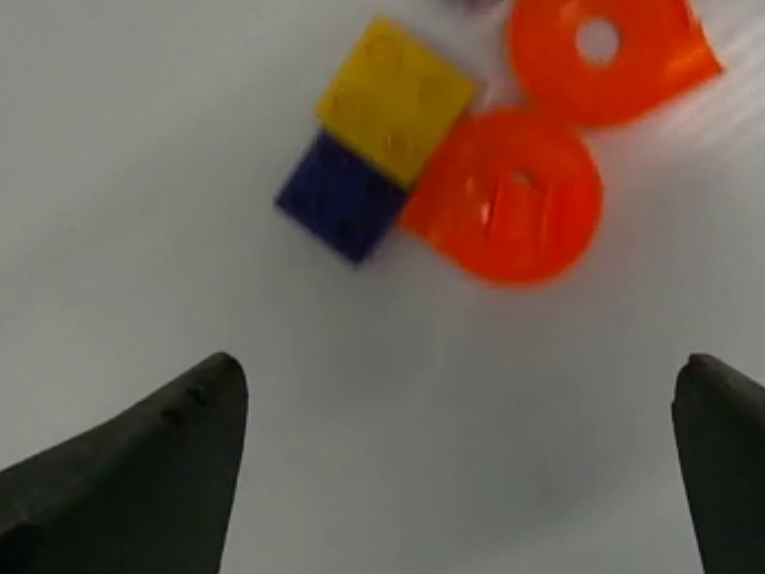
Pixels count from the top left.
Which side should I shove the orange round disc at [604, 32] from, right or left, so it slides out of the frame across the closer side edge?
left
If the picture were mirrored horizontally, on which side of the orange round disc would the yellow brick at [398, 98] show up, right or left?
right
